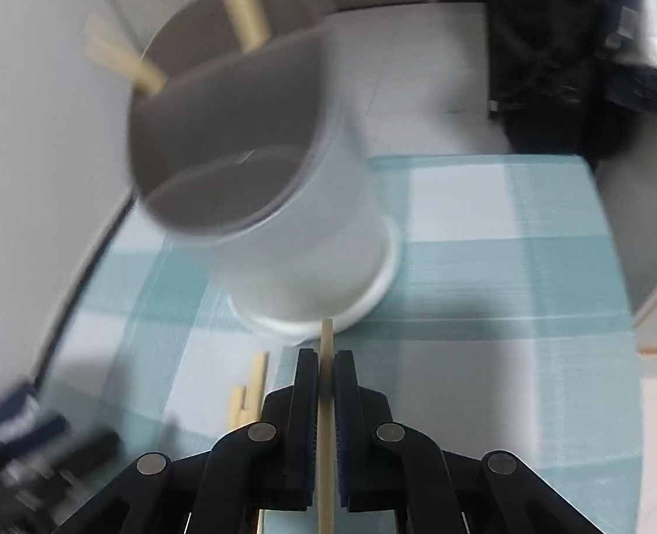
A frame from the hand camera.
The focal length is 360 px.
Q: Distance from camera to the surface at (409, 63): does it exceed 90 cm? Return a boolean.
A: True
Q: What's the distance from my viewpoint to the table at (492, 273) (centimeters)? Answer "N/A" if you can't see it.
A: 21.0 cm
